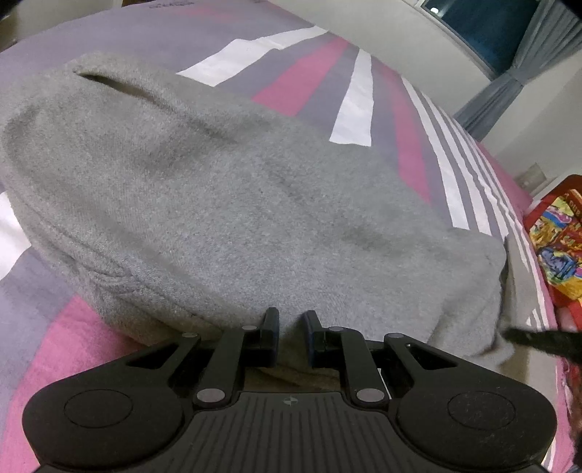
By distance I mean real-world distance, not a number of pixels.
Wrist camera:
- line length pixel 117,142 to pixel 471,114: 2178 mm
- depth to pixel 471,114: 1485 mm
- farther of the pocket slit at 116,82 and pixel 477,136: pixel 477,136
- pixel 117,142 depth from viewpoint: 156 mm
